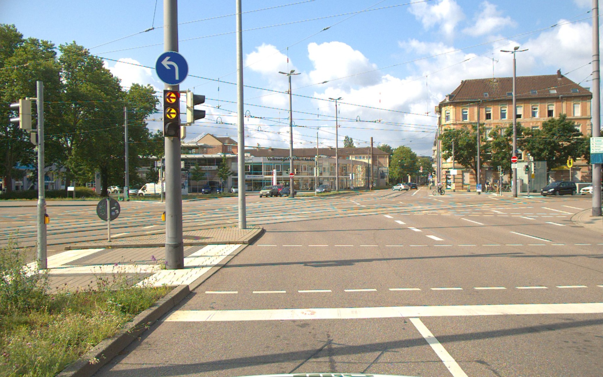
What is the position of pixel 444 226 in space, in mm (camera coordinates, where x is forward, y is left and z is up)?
(19888, -5410, -1519)

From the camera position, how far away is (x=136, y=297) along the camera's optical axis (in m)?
6.06

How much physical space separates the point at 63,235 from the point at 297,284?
11820 mm

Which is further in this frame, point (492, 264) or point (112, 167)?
point (112, 167)

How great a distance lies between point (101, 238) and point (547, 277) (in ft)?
40.8

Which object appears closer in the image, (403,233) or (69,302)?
(69,302)

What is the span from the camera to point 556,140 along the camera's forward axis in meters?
78.1

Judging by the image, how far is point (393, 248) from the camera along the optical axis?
13.1 metres

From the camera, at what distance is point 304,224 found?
20.1 meters

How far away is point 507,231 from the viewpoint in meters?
18.1

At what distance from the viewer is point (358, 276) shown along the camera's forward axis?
348 inches

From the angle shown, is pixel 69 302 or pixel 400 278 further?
pixel 400 278

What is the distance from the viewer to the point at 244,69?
16.8 metres

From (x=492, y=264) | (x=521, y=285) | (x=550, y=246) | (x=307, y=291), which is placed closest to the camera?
(x=307, y=291)

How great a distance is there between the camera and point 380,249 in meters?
12.8

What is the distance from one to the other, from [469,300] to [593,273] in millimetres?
3725

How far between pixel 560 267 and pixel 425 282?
3.55 m

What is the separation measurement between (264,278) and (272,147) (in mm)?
50755

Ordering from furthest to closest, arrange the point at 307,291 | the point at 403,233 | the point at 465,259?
1. the point at 403,233
2. the point at 465,259
3. the point at 307,291

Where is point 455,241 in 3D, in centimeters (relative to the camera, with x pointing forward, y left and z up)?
(1492, -438, -156)

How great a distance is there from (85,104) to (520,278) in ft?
210

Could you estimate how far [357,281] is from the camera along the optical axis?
27.5 ft

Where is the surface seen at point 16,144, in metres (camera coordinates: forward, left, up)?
(58.84, 33.67, 4.46)
